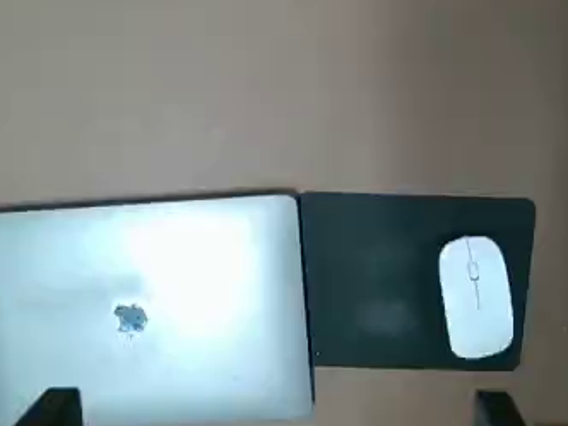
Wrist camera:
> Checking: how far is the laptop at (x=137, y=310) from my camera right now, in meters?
About 0.60 meters from the camera.
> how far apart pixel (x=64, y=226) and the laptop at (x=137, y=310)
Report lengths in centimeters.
About 10 centimeters apart.
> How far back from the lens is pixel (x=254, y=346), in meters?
0.60 meters from the camera.
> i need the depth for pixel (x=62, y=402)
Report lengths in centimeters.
Somewhere near 14 centimeters.
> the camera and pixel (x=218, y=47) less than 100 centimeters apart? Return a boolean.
true
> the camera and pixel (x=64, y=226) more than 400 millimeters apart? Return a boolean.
true
